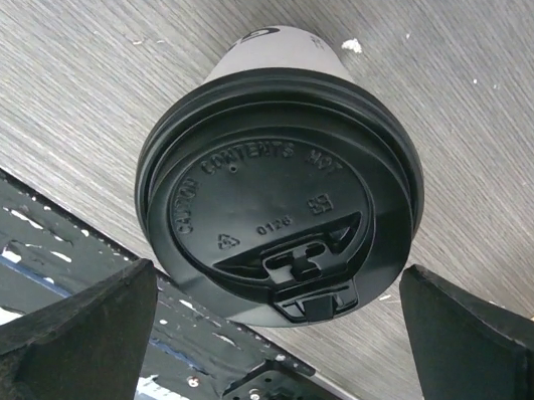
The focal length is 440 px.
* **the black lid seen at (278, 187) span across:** 8.4 centimetres
